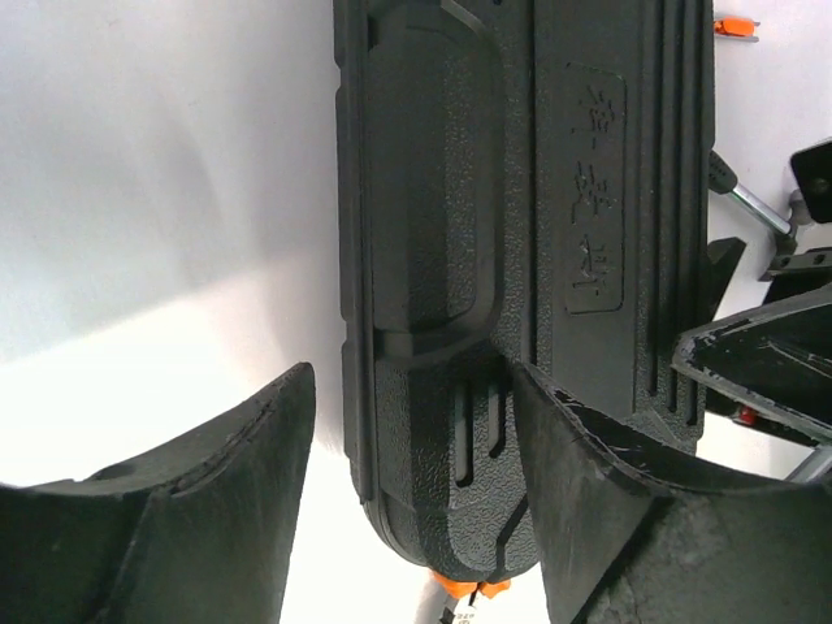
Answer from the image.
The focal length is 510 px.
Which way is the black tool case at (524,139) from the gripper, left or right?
right
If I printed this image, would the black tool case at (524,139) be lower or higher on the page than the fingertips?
higher
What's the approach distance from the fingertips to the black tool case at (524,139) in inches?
2.1
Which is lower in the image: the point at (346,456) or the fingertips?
the point at (346,456)
